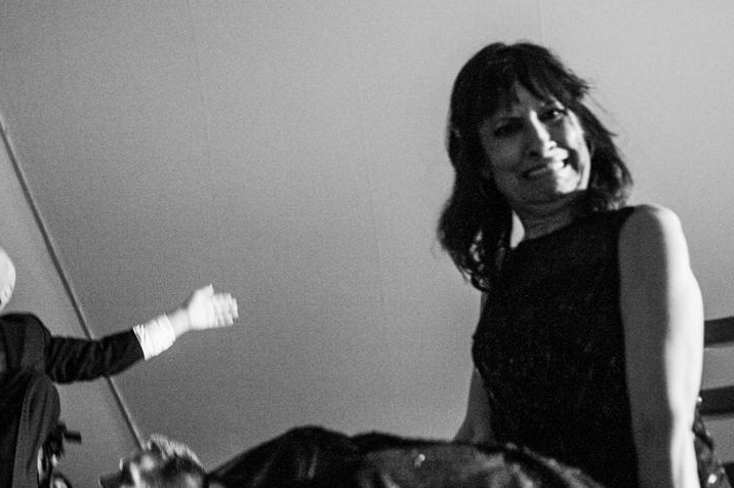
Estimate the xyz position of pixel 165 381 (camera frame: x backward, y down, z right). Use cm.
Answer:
(-345, 41, -60)

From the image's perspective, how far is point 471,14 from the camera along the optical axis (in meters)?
3.01

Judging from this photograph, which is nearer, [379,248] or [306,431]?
[306,431]

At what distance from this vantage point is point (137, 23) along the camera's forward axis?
3.20m

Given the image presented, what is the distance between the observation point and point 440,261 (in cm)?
324

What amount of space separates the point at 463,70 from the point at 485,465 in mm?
508

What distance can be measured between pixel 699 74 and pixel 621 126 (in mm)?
225

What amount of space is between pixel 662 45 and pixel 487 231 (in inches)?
72.2

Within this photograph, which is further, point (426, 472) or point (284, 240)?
point (284, 240)

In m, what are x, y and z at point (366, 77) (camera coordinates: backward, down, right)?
(-3.14, -0.45, 0.00)

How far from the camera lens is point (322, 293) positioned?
3.32 m

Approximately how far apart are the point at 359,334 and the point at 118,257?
2.41 ft

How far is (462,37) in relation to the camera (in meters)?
3.03

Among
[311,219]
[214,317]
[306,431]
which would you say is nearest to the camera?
[306,431]

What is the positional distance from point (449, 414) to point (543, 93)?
7.35 ft

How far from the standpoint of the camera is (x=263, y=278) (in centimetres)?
331

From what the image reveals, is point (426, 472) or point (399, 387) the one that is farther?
point (399, 387)

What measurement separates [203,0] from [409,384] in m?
1.22

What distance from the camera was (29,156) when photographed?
3301mm

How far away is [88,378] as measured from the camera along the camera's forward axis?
8.38ft

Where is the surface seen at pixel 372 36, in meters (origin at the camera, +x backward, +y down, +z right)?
(-3.07, -0.54, 0.01)

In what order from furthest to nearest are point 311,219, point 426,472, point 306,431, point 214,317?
point 311,219, point 214,317, point 306,431, point 426,472

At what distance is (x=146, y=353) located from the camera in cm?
265
